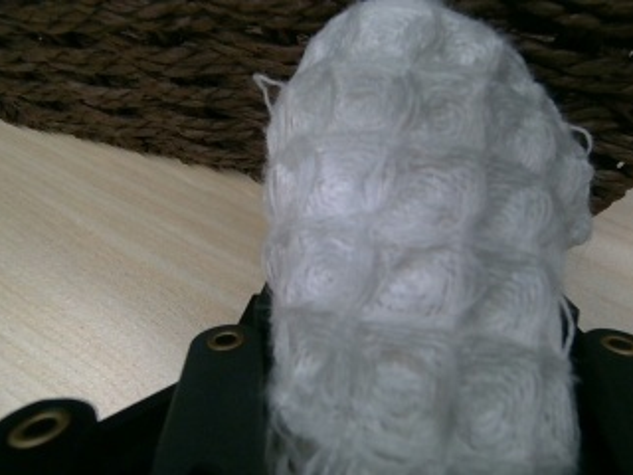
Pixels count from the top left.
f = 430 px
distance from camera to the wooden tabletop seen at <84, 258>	13.5 centimeters
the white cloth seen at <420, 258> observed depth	6.1 centimeters
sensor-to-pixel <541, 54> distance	6.2 centimeters
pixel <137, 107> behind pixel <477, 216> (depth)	5.7 centimeters
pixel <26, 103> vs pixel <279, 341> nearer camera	pixel <279, 341>
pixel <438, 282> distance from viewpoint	6.0 centimeters
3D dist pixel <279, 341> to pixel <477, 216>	3.6 centimeters
